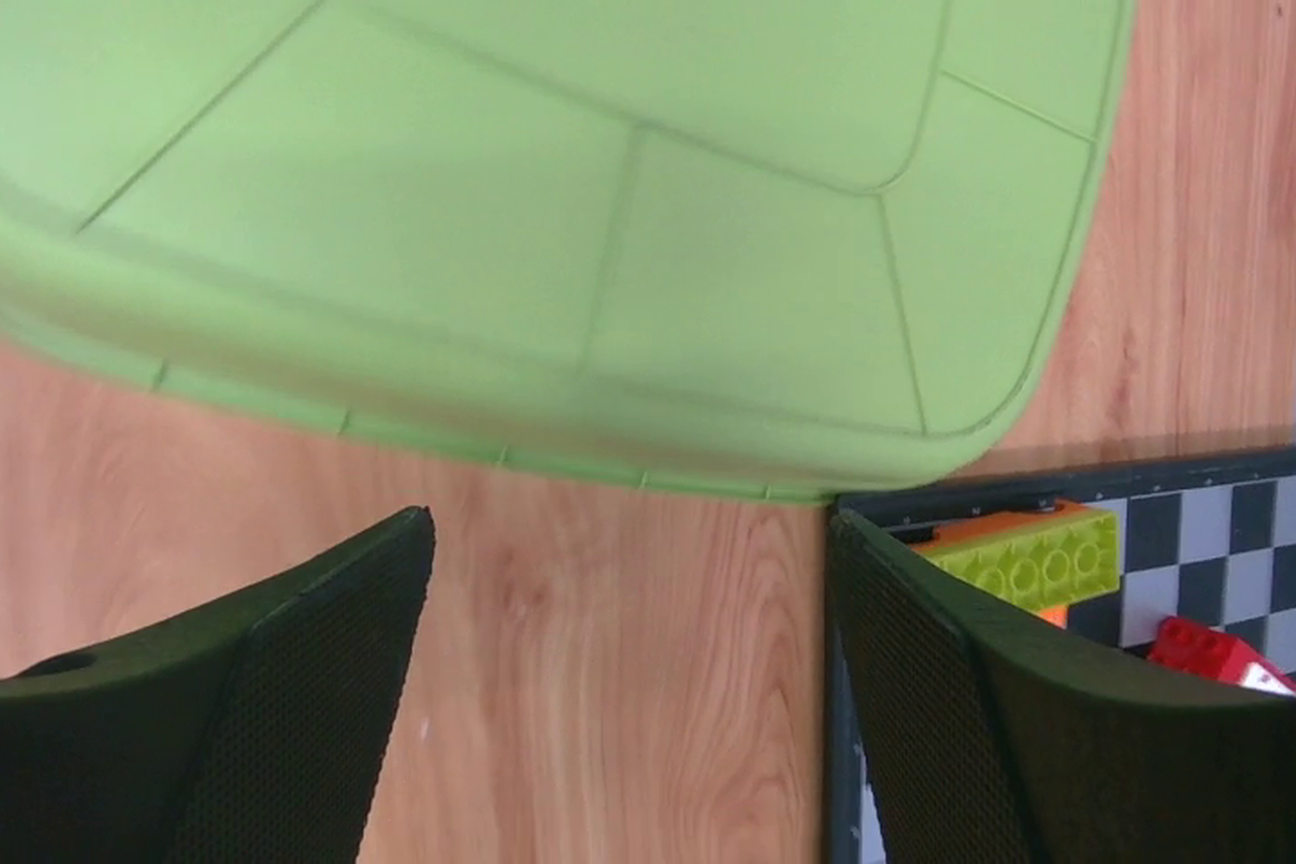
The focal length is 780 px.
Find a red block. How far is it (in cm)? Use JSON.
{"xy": [1203, 652], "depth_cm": 34.6}
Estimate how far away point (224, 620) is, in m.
0.091
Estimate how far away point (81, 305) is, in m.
0.157
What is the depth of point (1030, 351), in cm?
24.1
